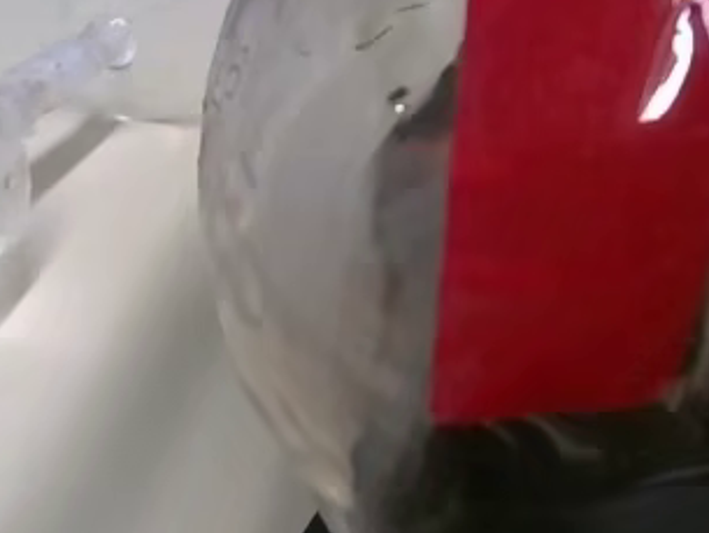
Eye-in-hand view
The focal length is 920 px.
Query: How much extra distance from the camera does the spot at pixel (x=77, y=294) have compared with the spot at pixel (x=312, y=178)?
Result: 6.6 inches
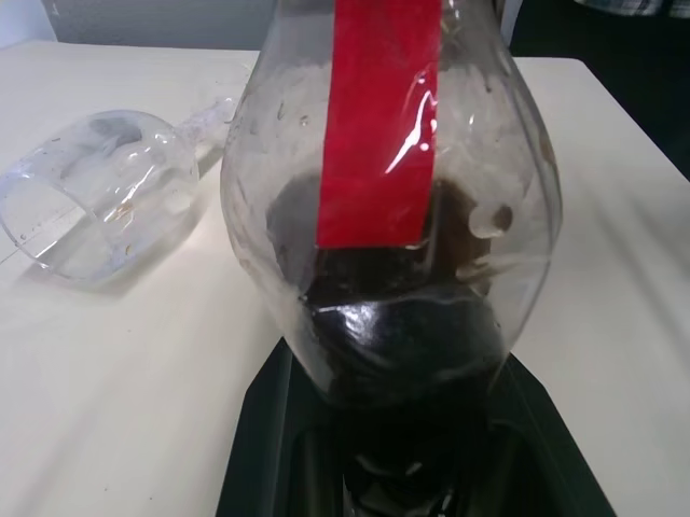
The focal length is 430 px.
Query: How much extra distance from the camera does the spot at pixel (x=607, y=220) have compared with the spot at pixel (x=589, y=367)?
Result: 3.0 inches
